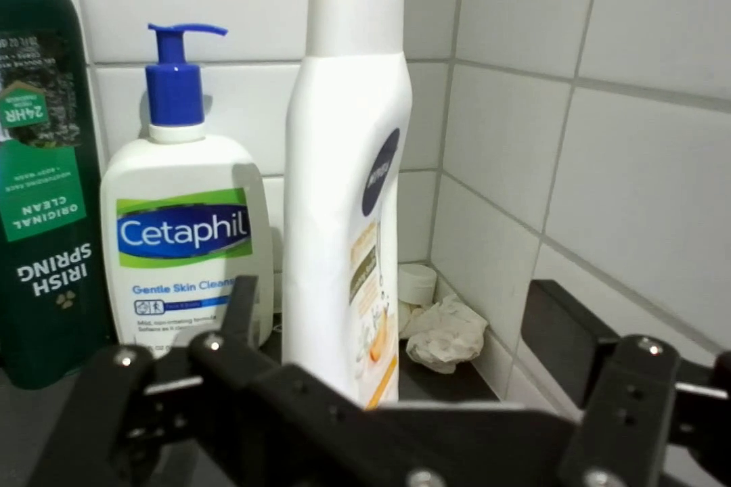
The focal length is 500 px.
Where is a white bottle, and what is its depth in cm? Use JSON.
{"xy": [183, 200], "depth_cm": 27.7}
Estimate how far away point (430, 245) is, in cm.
37.9
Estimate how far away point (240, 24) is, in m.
0.303
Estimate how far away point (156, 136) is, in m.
0.279
